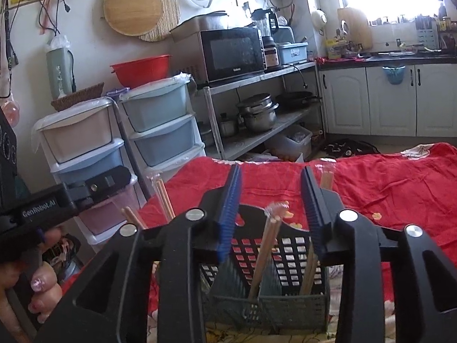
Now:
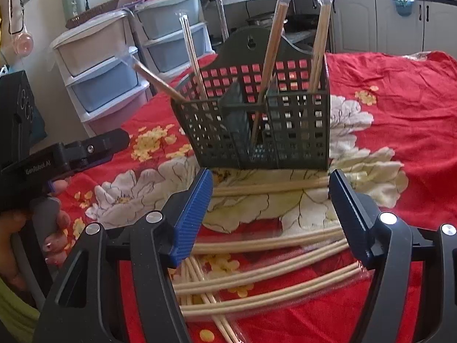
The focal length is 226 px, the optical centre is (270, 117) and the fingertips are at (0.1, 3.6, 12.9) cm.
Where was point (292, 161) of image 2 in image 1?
[290, 327]
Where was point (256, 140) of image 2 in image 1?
[251, 300]
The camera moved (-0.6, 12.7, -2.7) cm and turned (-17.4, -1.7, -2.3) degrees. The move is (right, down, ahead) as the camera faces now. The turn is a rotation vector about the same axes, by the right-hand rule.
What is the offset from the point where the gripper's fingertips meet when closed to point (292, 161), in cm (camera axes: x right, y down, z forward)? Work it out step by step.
Same point in image 1: (290, 327)
Lens distortion: too large to triangulate
Depth by eye ≈ 26.1 cm
Right of the camera = (x − centre x) × depth / focal length = (292 − 270) × 26.1 / 226 = 2.5 cm
Down from the camera = (y − centre y) × depth / focal length = (161 − 117) × 26.1 / 226 = 5.1 cm
Offset = (right, down, depth) − fingertips = (2.5, 5.1, 26.1) − (0.1, 3.6, 12.9) = (2.4, 1.5, 13.2) cm
Between the fingers? no
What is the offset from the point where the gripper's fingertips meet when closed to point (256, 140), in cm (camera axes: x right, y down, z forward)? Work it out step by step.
Same point in image 1: (251, 300)
Lens distortion: too large to triangulate
Depth by eye ≈ 26.0 cm
Right of the camera = (x − centre x) × depth / focal length = (256 − 270) × 26.0 / 226 = -1.6 cm
Down from the camera = (y − centre y) × depth / focal length = (140 − 117) × 26.0 / 226 = 2.6 cm
Offset = (right, down, depth) − fingertips = (-1.6, 2.6, 26.0) − (0.1, 3.6, 12.9) = (-1.7, -1.0, 13.1) cm
Between the fingers? no
